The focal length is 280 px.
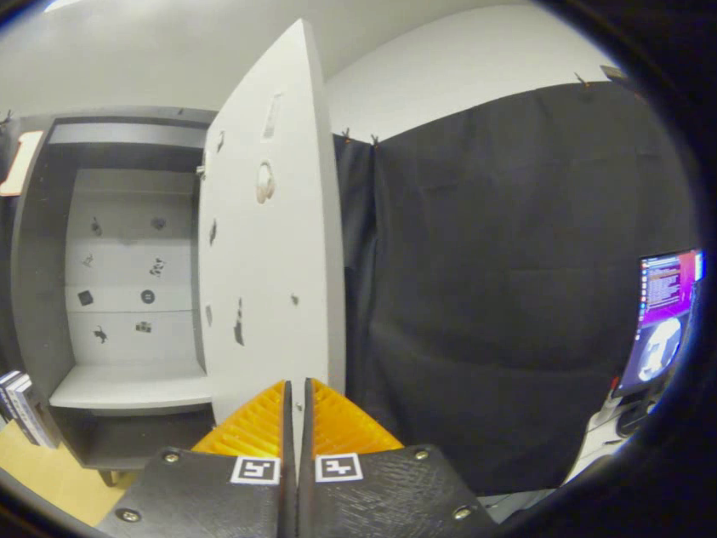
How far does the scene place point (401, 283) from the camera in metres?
1.117

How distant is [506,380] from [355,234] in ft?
2.952

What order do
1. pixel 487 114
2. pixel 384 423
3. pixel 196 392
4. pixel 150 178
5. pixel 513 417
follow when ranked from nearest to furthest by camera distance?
pixel 196 392 → pixel 150 178 → pixel 513 417 → pixel 487 114 → pixel 384 423

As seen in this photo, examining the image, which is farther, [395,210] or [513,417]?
[395,210]

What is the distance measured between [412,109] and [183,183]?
3.994 ft

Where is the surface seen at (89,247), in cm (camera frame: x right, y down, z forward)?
(-66.1, -6.8, 45.4)

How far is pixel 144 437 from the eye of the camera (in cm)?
39.2

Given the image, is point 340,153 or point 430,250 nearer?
point 430,250

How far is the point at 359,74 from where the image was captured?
154.9cm

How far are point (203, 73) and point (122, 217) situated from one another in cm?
175.5

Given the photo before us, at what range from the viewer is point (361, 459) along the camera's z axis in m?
0.069

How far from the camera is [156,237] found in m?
0.594

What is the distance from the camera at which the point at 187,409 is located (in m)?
0.569

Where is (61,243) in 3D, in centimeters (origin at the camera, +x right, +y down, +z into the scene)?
(-66.8, -7.5, 36.1)

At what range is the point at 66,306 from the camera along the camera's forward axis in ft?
1.282

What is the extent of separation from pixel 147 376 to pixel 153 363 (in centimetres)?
9.7

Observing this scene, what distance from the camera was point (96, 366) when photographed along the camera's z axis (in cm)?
42.0

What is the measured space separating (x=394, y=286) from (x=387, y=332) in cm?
21.7

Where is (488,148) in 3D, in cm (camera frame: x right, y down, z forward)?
(51.4, -50.5, 87.9)

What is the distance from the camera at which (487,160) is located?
0.884 m

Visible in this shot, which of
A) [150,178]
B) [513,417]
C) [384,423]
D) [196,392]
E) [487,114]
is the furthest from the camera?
[384,423]

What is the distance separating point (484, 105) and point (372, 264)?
0.964 m
